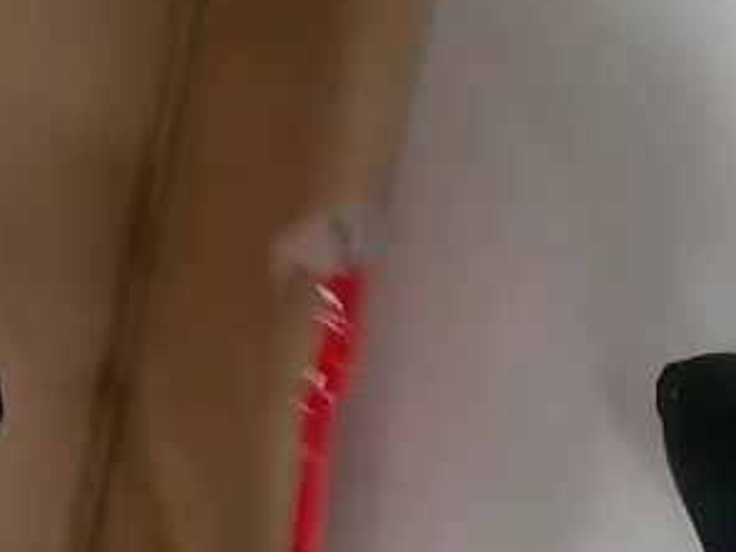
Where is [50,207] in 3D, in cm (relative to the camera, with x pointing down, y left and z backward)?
(-0.9, 4.2, -12.6)

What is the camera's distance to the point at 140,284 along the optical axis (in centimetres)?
13.9

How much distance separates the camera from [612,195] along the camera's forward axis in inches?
4.53

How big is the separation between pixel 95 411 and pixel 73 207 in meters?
0.031

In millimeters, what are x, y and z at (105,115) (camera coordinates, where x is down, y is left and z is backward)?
(-22, 35, -130)

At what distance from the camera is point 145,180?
13.8 centimetres

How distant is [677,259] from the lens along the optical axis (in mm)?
112

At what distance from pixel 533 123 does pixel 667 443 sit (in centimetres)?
4.1

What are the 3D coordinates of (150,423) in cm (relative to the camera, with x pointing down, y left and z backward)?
(2.1, 3.1, -13.5)

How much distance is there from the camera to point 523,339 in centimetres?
12.0

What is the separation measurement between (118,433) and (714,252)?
3.34 inches

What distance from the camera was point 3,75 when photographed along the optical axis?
0.115 m

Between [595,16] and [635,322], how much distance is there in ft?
0.116

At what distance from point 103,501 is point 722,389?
92mm

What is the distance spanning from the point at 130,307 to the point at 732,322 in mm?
80

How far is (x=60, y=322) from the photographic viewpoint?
13.2 cm

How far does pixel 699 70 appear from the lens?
111 mm

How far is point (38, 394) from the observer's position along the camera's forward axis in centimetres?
13.1
